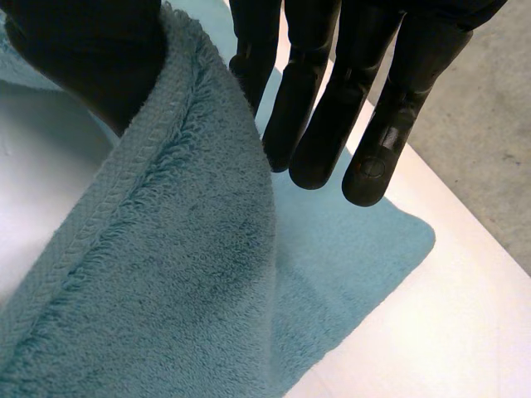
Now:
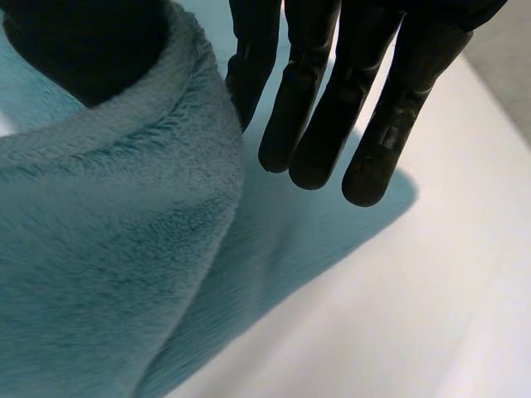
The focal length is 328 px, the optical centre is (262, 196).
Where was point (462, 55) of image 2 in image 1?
[407, 142]
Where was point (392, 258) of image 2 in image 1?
[410, 369]
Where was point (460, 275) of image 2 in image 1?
[472, 374]
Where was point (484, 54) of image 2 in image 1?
[425, 141]
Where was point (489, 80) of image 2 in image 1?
[433, 163]
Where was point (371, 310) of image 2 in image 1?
out of view
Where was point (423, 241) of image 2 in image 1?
[431, 341]
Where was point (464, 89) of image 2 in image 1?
[416, 173]
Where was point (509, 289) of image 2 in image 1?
[516, 380]
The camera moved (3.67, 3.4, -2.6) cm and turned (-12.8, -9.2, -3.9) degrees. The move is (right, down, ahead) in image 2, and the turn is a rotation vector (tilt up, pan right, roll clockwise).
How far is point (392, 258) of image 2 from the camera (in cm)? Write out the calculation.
Match in image 1: (410, 369)
Lens distortion: small
Corrected for the turn = (410, 369) rotated by (12.8, 9.2, 3.9) degrees = (451, 305)
Disparity in x = 451 − 392 = 59 px
Pixels from centre = 451 − 262 = 189 px
Depth = (focal length × move right − pixels from centre × move ahead) ÷ disparity = (328 × 3.67 − 189 × (-2.6)) ÷ 59 = (1203.76 − (-491.4)) ÷ 59 = 1695.16 ÷ 59 = 28.7 cm
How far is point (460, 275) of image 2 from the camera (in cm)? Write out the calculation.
Match in image 1: (472, 374)
Lens distortion: small
Corrected for the turn = (472, 374) rotated by (12.8, 9.2, 3.9) degrees = (517, 318)
Disparity in x = 517 − 460 = 57 px
Pixels from centre = 517 − 262 = 255 px
Depth = (focal length × move right − pixels from centre × move ahead) ÷ disparity = (328 × 3.67 − 255 × (-2.6)) ÷ 57 = (1203.76 − (-663)) ÷ 57 = 1866.76 ÷ 57 = 32.8 cm
